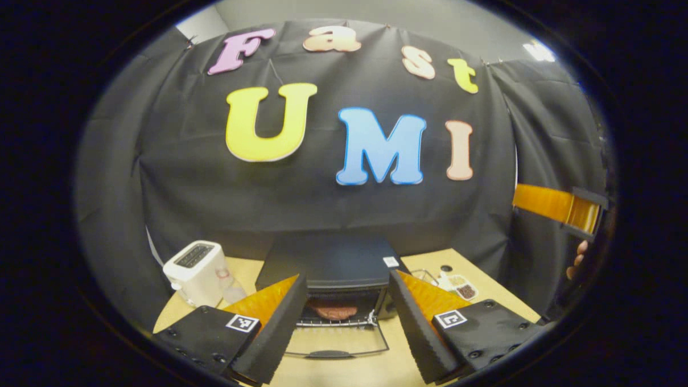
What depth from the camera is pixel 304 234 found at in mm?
649

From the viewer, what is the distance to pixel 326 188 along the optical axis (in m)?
0.630

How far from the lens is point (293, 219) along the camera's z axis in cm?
63.2

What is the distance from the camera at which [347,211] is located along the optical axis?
0.654 metres

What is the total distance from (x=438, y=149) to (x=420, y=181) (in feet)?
0.587

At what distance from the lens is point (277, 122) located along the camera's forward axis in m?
0.572

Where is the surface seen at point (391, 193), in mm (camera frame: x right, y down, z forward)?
(181, 1, 671)

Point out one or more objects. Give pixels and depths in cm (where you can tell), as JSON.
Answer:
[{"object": "white toaster", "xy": [196, 270], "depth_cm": 32.9}, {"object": "light wooden tabletop", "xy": [342, 379]}, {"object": "white divided plate", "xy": [461, 284], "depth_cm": 48.8}, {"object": "glass door", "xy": [334, 341]}]

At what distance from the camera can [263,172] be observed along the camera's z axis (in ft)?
1.925

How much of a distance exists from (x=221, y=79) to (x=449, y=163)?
3.561 feet

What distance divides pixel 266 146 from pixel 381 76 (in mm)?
546

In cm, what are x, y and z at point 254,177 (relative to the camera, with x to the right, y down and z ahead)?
(-31.5, -6.5, 58.5)

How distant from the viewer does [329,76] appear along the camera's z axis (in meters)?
0.559

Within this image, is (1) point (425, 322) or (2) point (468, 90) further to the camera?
(2) point (468, 90)

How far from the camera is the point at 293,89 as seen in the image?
21.69 inches

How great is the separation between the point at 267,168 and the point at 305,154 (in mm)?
145

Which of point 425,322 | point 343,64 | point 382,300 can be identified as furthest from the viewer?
point 343,64

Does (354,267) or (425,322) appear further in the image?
(354,267)
